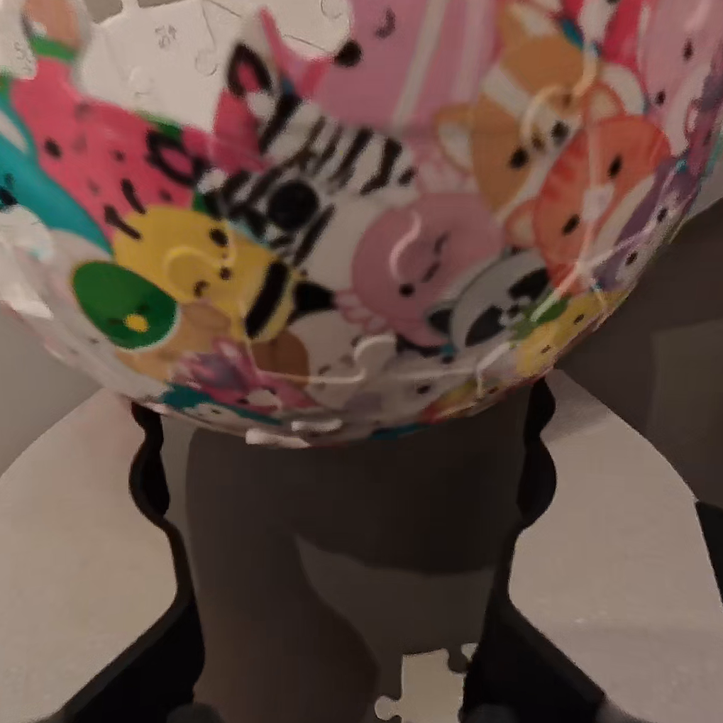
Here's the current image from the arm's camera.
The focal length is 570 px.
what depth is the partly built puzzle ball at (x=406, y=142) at 0.052 m
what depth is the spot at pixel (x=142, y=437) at 0.098 m
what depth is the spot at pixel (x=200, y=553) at 0.154 m
